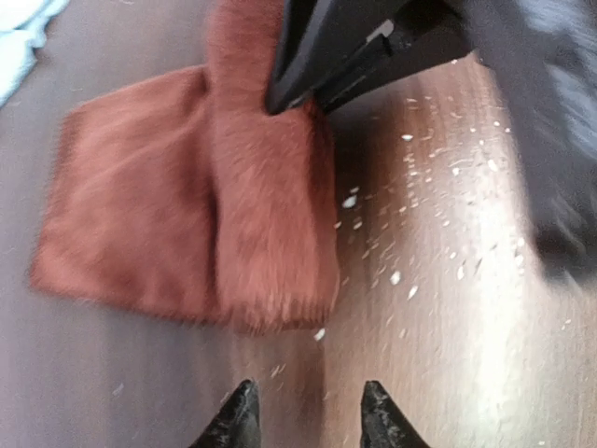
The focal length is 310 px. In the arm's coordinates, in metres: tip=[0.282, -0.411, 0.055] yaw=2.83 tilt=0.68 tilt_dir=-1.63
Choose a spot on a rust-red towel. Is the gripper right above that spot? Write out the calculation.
Rust-red towel: at (191, 212)
Going straight down, the gripper lands at: (328, 371)
Error right in the image ~ -0.070 m
Error up in the image ~ 0.076 m
Image right, in the arm's axes = (cos(yaw), sin(yaw)) = (cos(2.83), sin(2.83)) = (-0.952, 0.307)
Image up, in the arm's axes = (-sin(yaw), cos(yaw)) = (-0.307, -0.952)
Move = error right * image right + error up * image up = -0.070 * (-0.952, 0.307) + 0.076 * (-0.307, -0.952) = (0.043, -0.094) m
Target = tip + move = (0.282, -0.411) + (0.043, -0.094) = (0.325, -0.505) m
Length of the move = sqrt(0.043**2 + (-0.094)**2) = 0.103 m
Lined up (within 0.02 m)? 0.103 >= 0.02, so no
